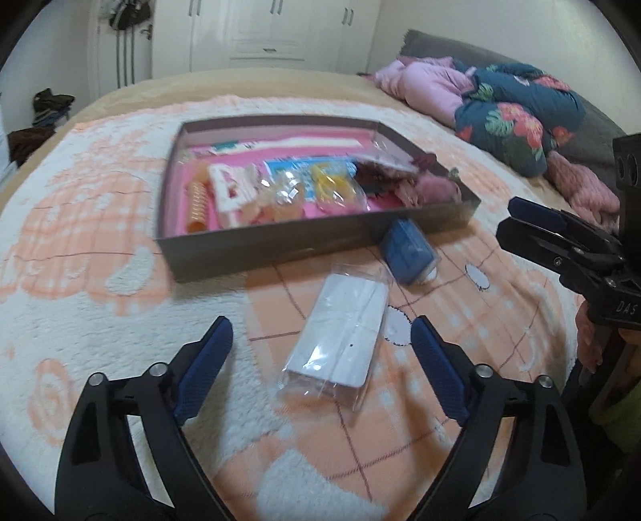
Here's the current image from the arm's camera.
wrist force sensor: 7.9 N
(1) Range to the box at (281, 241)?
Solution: 0.153 m
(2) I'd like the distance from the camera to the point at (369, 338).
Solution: 0.121 m
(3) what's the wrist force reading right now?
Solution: 7.9 N
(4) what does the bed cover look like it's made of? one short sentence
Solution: It looks like soft, fuzzy fabric.
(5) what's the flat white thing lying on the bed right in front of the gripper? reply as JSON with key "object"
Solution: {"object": "white item in a clear plastic packet"}
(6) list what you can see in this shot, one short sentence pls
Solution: A gripper, a bed with a patterned cover, an open tray of small items, a clear packet with something white in it, a small blue object, rumpled fabrics, white cupboards and part of someone's hand.
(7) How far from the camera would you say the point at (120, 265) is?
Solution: 0.139 m
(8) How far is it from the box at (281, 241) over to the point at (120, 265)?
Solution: 0.125 m
